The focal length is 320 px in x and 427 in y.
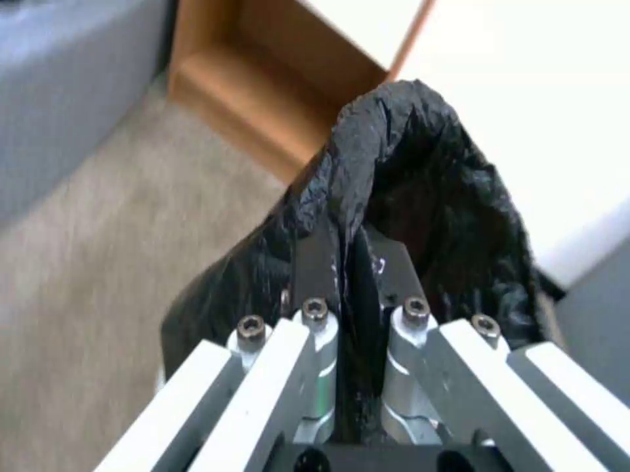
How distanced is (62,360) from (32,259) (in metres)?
0.12

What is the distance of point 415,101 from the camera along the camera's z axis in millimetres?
168

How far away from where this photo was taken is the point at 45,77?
37.6 centimetres

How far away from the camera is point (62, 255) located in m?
0.43

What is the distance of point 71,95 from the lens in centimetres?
42.9

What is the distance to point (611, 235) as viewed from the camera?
929 millimetres

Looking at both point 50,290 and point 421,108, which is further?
point 50,290

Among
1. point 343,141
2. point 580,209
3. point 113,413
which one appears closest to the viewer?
point 343,141

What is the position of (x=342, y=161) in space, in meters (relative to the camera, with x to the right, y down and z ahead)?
(0.012, -0.023, 0.134)

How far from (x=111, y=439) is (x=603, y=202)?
119.1 centimetres

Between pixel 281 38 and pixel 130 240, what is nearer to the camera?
pixel 130 240

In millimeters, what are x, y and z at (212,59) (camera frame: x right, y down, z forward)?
(-233, -305, 735)

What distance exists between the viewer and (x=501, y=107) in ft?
2.76

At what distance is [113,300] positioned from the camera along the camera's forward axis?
43.1 cm

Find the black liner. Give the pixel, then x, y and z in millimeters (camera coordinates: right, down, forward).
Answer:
(420, 170), at (64, -29, 190)

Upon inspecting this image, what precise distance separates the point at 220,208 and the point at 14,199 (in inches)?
11.33

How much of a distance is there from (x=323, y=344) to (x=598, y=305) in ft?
3.87

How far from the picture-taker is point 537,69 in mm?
780
